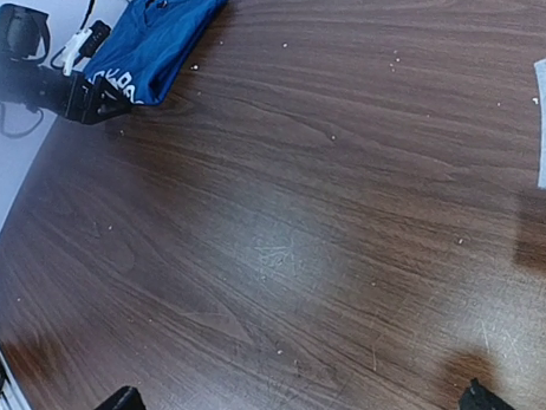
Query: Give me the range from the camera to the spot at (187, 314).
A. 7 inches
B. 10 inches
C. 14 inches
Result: C. 14 inches
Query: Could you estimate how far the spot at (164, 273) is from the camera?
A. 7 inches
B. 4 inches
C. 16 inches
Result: C. 16 inches
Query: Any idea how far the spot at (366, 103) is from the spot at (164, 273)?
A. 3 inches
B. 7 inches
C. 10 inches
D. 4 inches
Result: C. 10 inches
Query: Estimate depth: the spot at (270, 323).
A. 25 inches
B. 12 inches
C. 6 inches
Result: B. 12 inches
